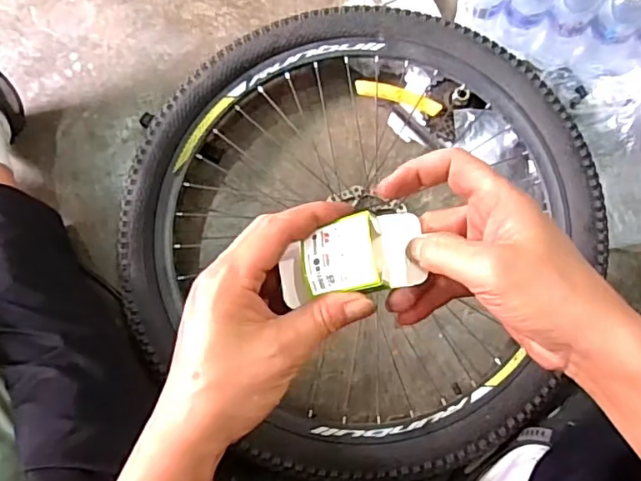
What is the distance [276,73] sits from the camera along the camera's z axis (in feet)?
2.757

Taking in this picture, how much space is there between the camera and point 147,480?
292mm

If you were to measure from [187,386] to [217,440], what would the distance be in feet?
0.112

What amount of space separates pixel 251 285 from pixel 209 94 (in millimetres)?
581

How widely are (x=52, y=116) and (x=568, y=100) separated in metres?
0.801

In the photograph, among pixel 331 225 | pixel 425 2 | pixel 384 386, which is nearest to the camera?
pixel 331 225

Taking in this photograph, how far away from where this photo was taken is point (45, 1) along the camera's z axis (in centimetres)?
97.8

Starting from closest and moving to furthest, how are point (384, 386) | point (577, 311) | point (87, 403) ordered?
1. point (577, 311)
2. point (87, 403)
3. point (384, 386)

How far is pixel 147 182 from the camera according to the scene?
2.631 feet

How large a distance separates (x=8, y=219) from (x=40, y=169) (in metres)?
0.186

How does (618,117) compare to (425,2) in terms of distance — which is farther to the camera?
(425,2)

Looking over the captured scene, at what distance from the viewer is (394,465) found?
0.698 m

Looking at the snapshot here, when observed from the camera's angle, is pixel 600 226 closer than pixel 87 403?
No

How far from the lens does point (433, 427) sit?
714 mm

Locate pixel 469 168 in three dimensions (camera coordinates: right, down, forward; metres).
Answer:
(0.084, -0.040, 0.312)

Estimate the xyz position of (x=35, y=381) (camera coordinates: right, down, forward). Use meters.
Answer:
(-0.293, 0.147, 0.611)

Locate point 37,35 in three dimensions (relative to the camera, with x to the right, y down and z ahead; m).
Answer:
(-0.454, -0.331, 0.963)

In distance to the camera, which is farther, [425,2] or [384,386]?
[425,2]

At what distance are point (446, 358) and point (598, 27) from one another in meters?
0.501

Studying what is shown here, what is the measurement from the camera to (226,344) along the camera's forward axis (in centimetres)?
29.8

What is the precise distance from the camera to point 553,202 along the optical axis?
755mm

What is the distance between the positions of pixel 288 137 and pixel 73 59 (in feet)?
1.231

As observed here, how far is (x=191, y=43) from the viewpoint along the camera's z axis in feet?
3.082
